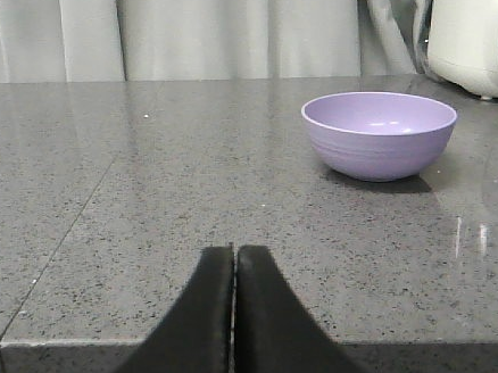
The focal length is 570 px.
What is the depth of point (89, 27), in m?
0.894
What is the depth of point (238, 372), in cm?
10.7
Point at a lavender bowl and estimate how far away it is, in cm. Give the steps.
Location: (378, 137)
Edge pixels: (309, 137), (449, 137)
Span in the image = 449 - 309 = 140 px
Physical span ≈ 11.4 cm
Depth = focal length × physical span / span in the image = 570 × 11.4 / 140 = 46.4 cm
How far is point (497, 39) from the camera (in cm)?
69.0
